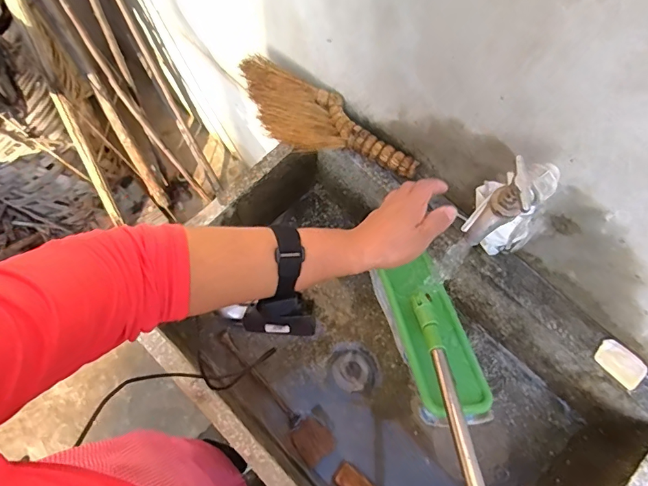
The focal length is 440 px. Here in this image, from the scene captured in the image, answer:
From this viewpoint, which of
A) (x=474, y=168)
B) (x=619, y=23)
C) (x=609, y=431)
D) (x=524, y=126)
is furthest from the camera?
(x=609, y=431)

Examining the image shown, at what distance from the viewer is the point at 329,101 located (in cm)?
76.2

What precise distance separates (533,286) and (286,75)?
1.790ft

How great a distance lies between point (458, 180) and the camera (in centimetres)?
68.4

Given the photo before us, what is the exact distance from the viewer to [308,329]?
438mm

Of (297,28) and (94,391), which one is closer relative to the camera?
(297,28)

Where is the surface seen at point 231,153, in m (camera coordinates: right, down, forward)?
(-0.339, -0.325, 1.592)

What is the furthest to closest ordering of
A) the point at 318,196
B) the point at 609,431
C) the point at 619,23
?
the point at 318,196, the point at 609,431, the point at 619,23

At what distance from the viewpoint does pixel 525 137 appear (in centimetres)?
52.3

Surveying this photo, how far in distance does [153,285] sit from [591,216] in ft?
1.627

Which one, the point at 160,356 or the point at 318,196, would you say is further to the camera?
the point at 318,196

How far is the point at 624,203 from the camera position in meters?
0.482

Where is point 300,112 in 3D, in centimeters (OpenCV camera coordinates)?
(-4.0, -22.8, 76.3)

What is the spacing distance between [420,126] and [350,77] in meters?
0.149

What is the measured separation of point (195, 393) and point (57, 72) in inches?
40.66

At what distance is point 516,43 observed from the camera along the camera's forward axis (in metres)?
0.447

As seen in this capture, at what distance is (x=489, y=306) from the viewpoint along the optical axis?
0.757m

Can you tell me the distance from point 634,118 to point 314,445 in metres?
0.684

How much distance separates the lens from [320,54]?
0.728 meters

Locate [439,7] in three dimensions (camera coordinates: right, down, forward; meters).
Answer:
(0.129, -0.262, 0.486)

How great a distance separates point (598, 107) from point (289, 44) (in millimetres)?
533

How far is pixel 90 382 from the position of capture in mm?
1397
